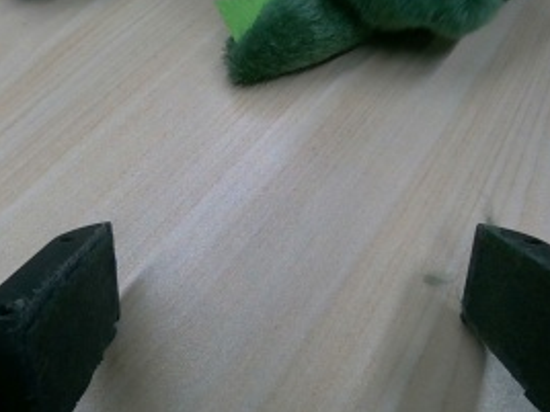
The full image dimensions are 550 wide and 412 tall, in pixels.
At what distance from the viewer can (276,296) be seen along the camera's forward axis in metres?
0.10

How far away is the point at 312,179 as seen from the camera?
0.401ft

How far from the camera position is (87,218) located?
11.3 cm

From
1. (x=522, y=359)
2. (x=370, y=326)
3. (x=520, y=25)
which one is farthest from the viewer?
(x=520, y=25)

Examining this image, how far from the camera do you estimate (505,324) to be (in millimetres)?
82

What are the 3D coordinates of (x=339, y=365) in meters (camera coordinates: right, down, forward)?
(0.014, 0.035, 0.098)

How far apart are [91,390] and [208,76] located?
3.73 inches

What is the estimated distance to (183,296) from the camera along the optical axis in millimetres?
104

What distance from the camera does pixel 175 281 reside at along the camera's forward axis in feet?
0.35

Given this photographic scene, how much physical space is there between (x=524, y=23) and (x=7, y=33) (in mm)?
176

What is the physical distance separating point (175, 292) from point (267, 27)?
0.255 feet

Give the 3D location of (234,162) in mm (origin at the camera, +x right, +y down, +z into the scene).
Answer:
(-11, -12, 124)

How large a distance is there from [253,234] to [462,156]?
6.4 cm

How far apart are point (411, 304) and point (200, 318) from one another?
50 mm

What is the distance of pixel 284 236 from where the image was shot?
0.11 m

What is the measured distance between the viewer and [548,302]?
7.1 cm

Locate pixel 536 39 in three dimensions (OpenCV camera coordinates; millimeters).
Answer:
(87, -55, 154)

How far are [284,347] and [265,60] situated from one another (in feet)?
0.27

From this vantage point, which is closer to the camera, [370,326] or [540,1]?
[370,326]

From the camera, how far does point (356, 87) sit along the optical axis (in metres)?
0.14

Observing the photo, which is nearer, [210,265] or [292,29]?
[210,265]

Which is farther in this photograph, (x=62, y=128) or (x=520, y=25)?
(x=520, y=25)

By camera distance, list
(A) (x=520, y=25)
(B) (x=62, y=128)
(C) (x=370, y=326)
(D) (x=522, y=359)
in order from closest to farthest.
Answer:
(D) (x=522, y=359) → (C) (x=370, y=326) → (B) (x=62, y=128) → (A) (x=520, y=25)
